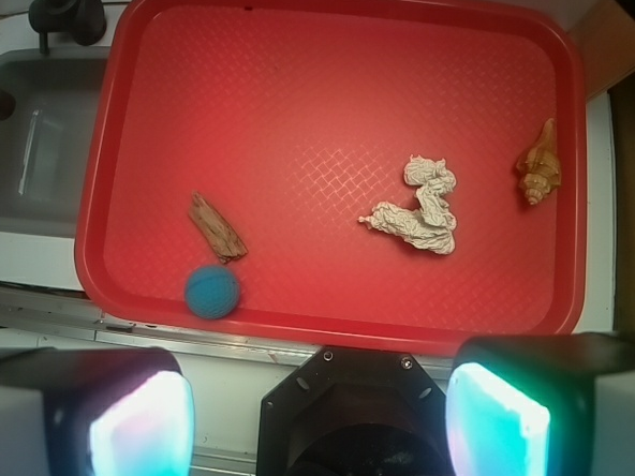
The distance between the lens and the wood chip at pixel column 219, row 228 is 27.6cm.
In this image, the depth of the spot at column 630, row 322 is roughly 27.9cm.
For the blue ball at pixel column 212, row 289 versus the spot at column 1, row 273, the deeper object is the spot at column 1, row 273.
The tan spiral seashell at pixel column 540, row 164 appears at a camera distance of 26.6cm.
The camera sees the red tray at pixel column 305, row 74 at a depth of 30.3cm.
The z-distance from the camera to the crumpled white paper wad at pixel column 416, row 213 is 27.7cm.
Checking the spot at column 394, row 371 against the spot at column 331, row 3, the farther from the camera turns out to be the spot at column 331, row 3.
